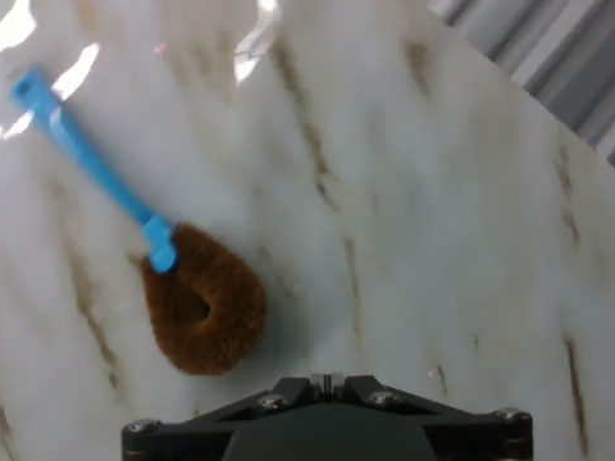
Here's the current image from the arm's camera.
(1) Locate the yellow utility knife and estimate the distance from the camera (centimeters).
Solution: I don't see any yellow utility knife in this image.
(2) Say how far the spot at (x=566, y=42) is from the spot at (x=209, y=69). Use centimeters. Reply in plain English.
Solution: The distance is about 26 centimetres.
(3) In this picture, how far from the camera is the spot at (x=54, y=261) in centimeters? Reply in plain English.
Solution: The camera is 42 centimetres from the spot at (x=54, y=261).
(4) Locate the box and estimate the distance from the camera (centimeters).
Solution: The camera can't see the box from here.
